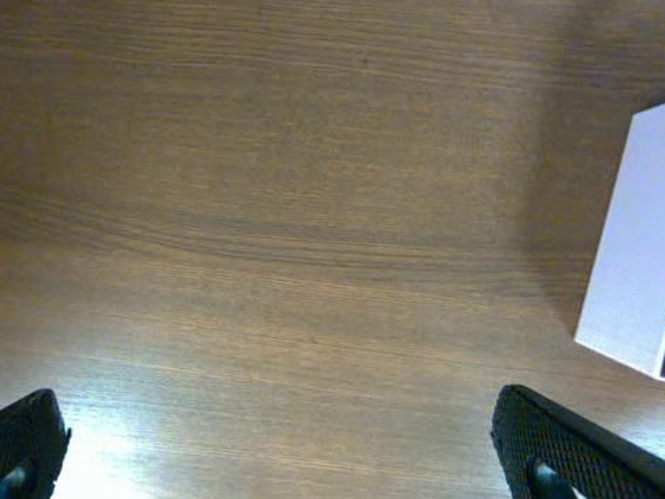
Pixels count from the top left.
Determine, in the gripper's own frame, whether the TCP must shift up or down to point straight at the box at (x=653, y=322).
down

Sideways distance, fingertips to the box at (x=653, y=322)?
right 0.241 m

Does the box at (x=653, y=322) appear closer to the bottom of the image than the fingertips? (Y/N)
N

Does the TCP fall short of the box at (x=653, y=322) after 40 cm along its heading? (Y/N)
N

